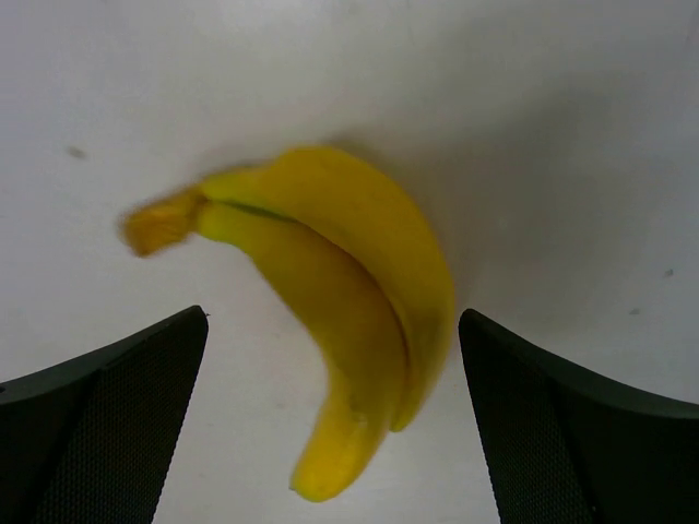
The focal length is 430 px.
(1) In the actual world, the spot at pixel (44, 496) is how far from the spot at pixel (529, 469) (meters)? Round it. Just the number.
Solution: 0.09
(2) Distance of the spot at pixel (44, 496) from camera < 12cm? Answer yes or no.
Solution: yes
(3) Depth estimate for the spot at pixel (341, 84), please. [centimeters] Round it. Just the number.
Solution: 15
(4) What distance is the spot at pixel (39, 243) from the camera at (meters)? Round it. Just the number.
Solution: 0.22
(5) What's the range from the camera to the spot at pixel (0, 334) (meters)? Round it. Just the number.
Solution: 0.28
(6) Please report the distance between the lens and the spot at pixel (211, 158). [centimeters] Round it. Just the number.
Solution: 17
